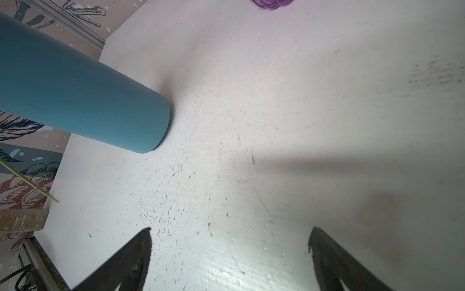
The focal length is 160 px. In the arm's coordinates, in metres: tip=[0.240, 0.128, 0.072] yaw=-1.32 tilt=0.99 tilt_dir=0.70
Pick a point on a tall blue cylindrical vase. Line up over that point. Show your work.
Tall blue cylindrical vase: pixel (60, 89)
Spot straight below the gripper: (269, 228)
Gap right in the image ~ -0.157 m
Gap up in the image ~ 0.120 m
Image right, in the arm's axes = (cos(yaw), sin(yaw)) = (cos(-1.32), sin(-1.32)) = (0.248, -0.969)
Image up, in the arm's axes = (-sin(yaw), cos(yaw)) = (0.969, 0.248)
Move = gap right * image right + gap up * image up = -0.157 * (0.248, -0.969) + 0.120 * (0.969, 0.248) = (0.077, 0.182) m
New position = tip + move = (0.240, 0.128) + (0.077, 0.182) = (0.317, 0.310) m
Distance to move = sqrt(0.077**2 + 0.182**2) = 0.198 m
Already lined up (within 0.02 m)? 0.198 >= 0.02, so no
